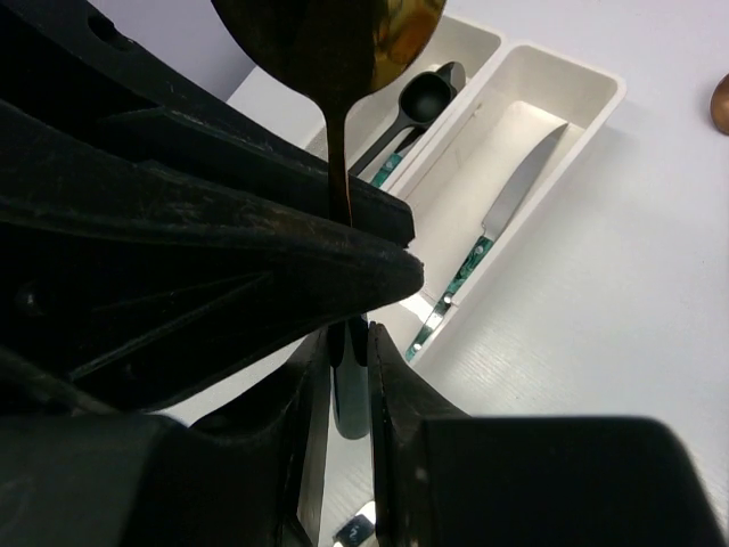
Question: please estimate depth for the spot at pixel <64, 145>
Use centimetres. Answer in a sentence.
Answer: The spot at pixel <64, 145> has a depth from the camera of 6.8 centimetres.

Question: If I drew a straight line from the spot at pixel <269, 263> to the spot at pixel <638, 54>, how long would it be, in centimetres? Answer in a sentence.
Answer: The spot at pixel <269, 263> and the spot at pixel <638, 54> sit about 42.6 centimetres from each other.

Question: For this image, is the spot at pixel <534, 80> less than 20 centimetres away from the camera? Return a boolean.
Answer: False

